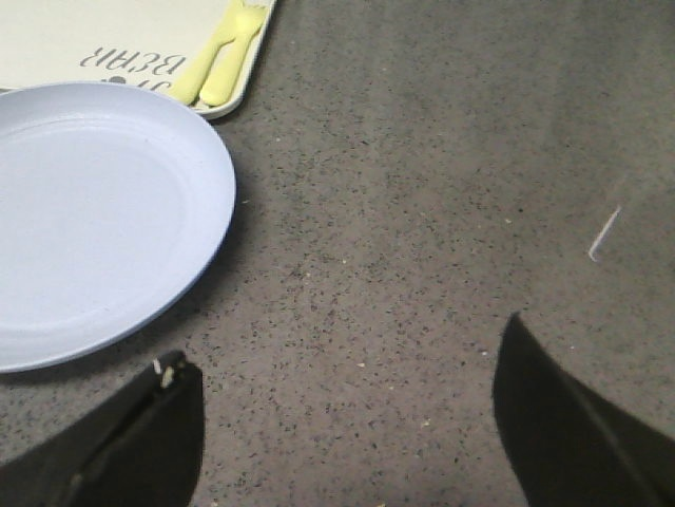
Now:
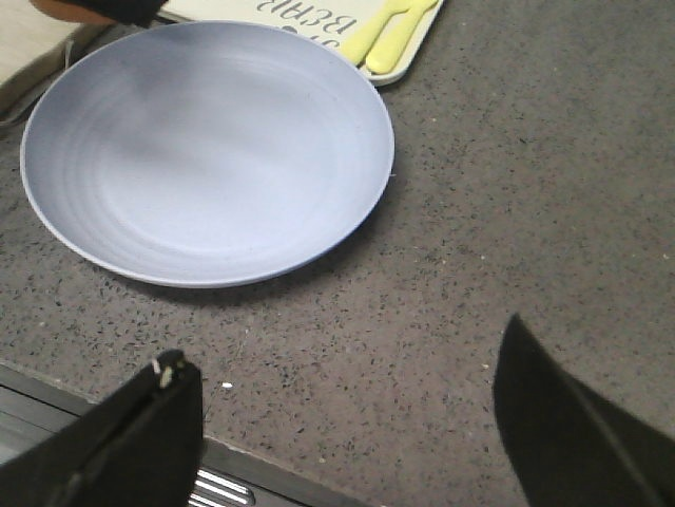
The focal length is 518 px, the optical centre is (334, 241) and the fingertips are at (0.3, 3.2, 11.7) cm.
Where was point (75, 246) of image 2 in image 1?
out of view
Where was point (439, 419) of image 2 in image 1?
[325, 430]
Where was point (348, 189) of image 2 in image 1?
[200, 226]
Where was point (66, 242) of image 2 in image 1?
out of view
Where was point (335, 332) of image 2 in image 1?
[210, 371]
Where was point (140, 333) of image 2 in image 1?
[2, 426]
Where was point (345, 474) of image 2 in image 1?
out of view
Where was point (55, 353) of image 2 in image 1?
out of view
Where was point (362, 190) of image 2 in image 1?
[211, 224]
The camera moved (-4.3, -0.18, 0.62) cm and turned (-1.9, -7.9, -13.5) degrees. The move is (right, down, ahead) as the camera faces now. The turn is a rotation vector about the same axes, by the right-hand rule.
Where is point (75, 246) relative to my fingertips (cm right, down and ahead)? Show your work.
Match in image 1: out of view, so can't triangulate
Depth by eye ≈ 27.3 cm
Right of the camera ≈ -13.5 cm
Down from the camera ≈ 0.3 cm
From the fingertips = (right, down, depth) − fingertips = (-13.5, 0.3, 27.3) − (0.3, 3.2, 11.7) = (-13.8, -2.9, 15.6) cm
Would the fingertips close on that exact spot? no
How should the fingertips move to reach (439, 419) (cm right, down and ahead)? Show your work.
Match in image 1: (325, 430)
Lens distortion: small
Without the rotation = (325, 430) rotated by (1.9, 7.9, 13.5) degrees = (354, 412)
Shift in x = 354 − 439 = -85 px
Pixels from centre = 354 − 334 = 20 px
Depth = (focal length × move right − pixels from centre × move ahead) ÷ shift = (518 × (-4.3) − 20 × 0.62) ÷ (-85) = (-2227.4 − 12.4) ÷ (-85) = -2239.8 ÷ (-85) = 26.4 cm
Right of the camera = (x − centre x) × depth ÷ focal length = (439 − 334) × 26.4 ÷ 518 = 5.4 cm
Down from the camera = (y − centre y) × depth ÷ focal length = (419 − 241) × 26.4 ÷ 518 = 9.1 cm
From the fingertips = (right, down, depth) − fingertips = (5.4, 9.1, 26.4) − (0.3, 3.2, 11.7) = (5.1, 5.9, 14.7) cm
Would the fingertips close on that exact spot? no
